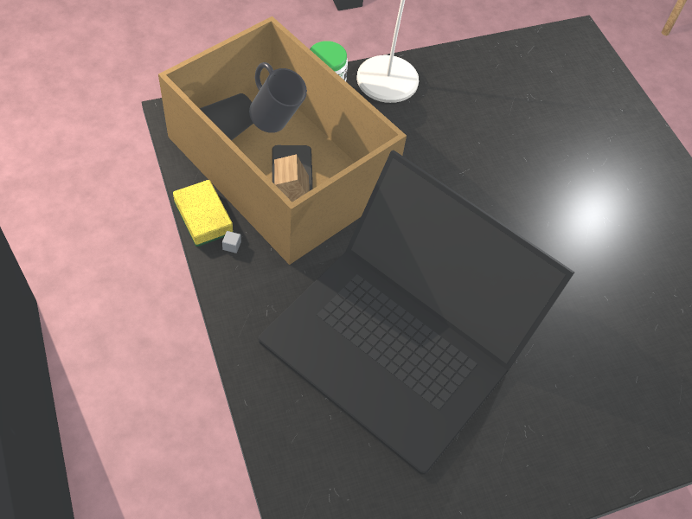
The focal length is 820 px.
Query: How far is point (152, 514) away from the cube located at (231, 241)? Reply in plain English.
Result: Approximately 0.77m.
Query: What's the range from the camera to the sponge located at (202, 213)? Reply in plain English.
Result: Roughly 1.48m from the viewpoint.
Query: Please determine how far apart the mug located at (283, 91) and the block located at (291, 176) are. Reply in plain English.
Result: Straight line: 0.19m.
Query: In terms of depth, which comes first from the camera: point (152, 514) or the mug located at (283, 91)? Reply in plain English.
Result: Pretty sure it's the mug located at (283, 91).
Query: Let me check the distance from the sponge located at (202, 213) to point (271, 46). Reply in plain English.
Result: approx 0.38m
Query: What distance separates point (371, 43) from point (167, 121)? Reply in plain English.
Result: Best guess: 1.33m.
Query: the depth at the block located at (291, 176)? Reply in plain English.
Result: Approximately 1.47m.
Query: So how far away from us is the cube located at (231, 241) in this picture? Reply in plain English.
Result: 1.46m.
